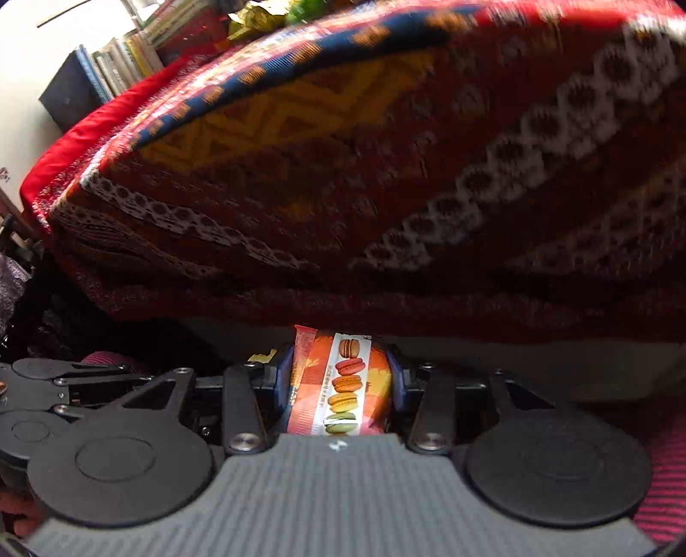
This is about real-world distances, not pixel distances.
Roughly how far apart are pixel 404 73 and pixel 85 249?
484mm

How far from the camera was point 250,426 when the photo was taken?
0.062 meters

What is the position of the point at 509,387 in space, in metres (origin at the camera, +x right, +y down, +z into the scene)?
(0.049, 0.033, 0.078)

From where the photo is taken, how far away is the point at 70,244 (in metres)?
0.365

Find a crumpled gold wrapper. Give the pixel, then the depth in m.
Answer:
[252,17], 0.292 m

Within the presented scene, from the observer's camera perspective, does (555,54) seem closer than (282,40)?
Yes

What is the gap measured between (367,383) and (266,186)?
136 millimetres

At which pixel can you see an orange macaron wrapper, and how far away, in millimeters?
(343, 385), 107 millimeters

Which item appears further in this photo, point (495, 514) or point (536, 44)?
point (536, 44)

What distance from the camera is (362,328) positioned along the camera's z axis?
1.030 feet

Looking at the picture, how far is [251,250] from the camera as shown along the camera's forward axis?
257 millimetres

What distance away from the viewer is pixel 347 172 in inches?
6.41

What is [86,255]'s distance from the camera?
0.381 meters

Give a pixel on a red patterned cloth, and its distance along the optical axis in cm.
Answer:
(343, 171), 16.4 cm

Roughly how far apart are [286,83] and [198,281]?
262 millimetres

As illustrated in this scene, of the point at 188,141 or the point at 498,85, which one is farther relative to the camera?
the point at 188,141

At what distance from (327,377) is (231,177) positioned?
0.142m

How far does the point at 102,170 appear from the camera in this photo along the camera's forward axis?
0.223 m

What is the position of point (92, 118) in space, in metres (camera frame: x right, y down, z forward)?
(-0.463, -0.291, 0.414)

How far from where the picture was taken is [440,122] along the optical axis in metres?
0.123
